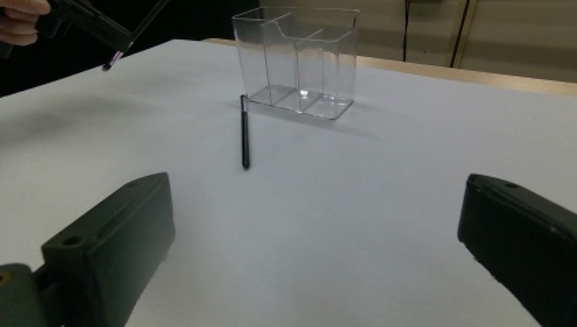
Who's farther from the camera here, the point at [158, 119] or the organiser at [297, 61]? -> point at [158, 119]
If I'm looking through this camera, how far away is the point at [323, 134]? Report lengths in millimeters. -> 306
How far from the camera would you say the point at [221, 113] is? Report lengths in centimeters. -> 36.1
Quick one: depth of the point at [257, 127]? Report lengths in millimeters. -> 327
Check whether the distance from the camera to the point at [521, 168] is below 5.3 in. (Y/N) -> N.
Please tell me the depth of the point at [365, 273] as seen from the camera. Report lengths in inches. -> 7.0
